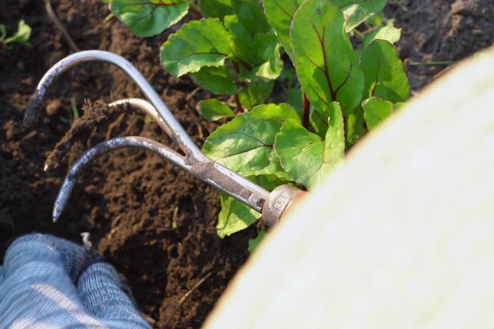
[request] Could you estimate how much farther the point at (178,275) is from the camera than the garden cultivator tool at (172,130)?
A) 4.4 cm B) 9.2 cm
[reply] B)
[request] Depth estimate for the green leaf with red veins at (326,58), please.
A) 52.2 cm B) 32.3 cm C) 20.0 cm
[reply] A)
[request] Range to the point at (451,46)?
A) 35.1 cm B) 69.2 cm
[reply] B)
[request] I want to know how far the point at (446,313) is from the camera.
A) 57.5 cm B) 28.2 cm
[reply] B)
[request] What's the distance from my viewpoint to the point at (476,32)?
A) 43.6 cm B) 108.3 cm C) 68.7 cm
[reply] C)
